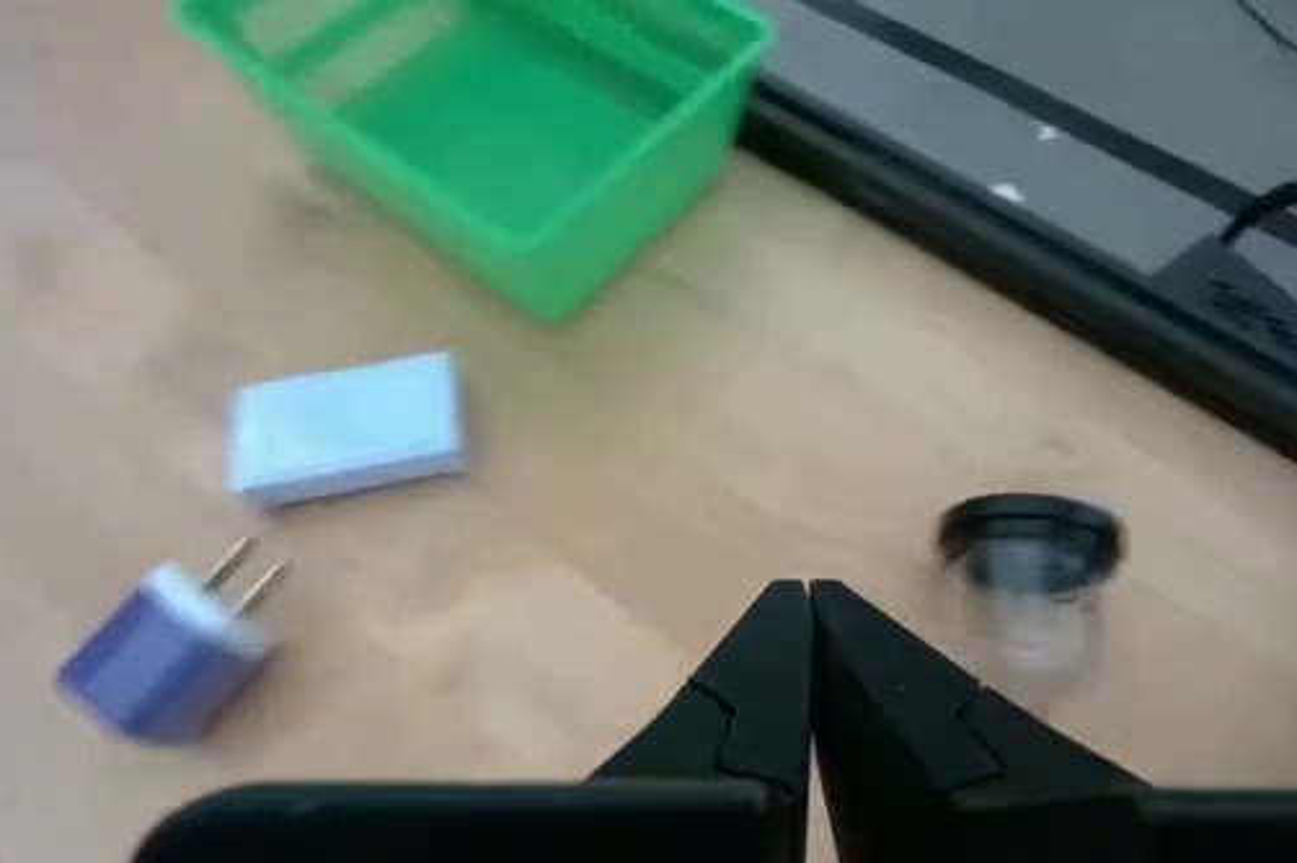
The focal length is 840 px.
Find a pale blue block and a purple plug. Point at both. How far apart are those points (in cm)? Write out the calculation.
Pale blue block: pixel (350, 425), depth ≈ 23.5 cm
Purple plug: pixel (164, 644), depth ≈ 19.5 cm
Offset across the image ≈ 6.0 cm
Depth offset = 23.5 − 19.5 = 4.0 cm
Total distance = √(offset across the image² + depth offset²) = √(6.0² + 4.0²) = 7.2 cm
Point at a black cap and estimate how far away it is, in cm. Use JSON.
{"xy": [1027, 559], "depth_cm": 20.1}
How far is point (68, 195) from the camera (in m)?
0.292
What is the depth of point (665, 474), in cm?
24.9
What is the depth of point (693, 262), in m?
0.283
